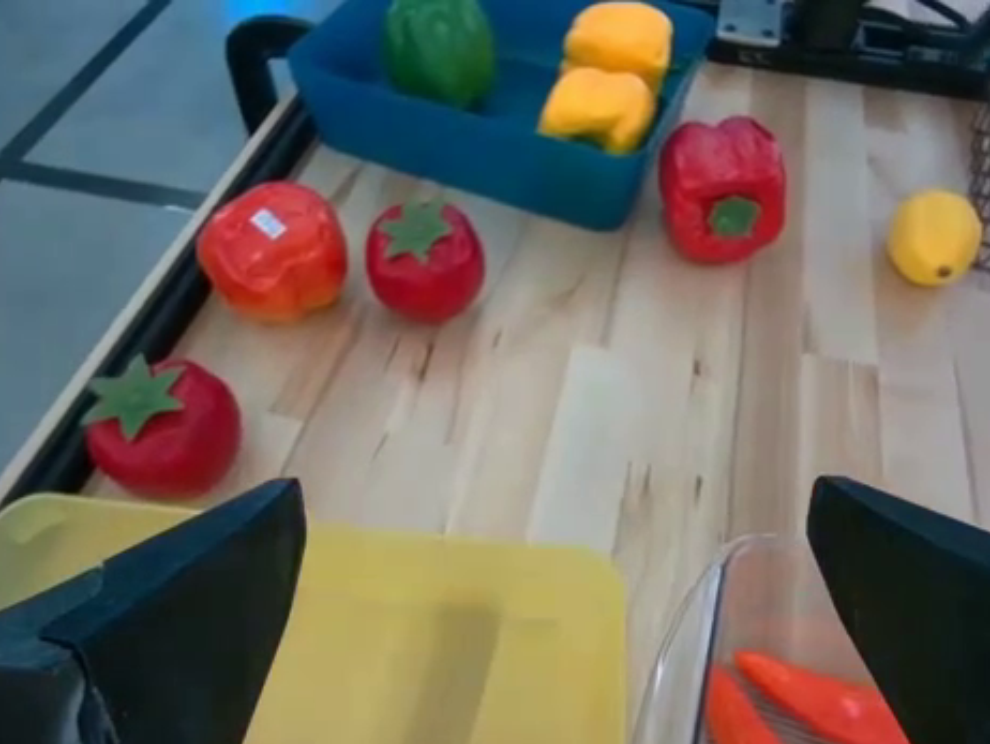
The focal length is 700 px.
If the picture were flipped upside down, would the green calyx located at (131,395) be above the green pepper located at (436,35)?
A: yes
B: no
Answer: A
Which side of the green calyx, left or right in the camera view, faces away from the green pepper located at (436,35)?
A: left
B: right
Answer: A
For someone standing across from the camera and looking straight back at it, is the green pepper located at (436,35) to the right or left of the green calyx?
A: right
B: left
Answer: B
Suppose a depth sensor read the green pepper located at (436,35) as exactly as far away as the green calyx, and the reading for the green calyx was accurate. Was the reading for the green pepper located at (436,35) too high or too low?
A: too low
B: too high
Answer: A
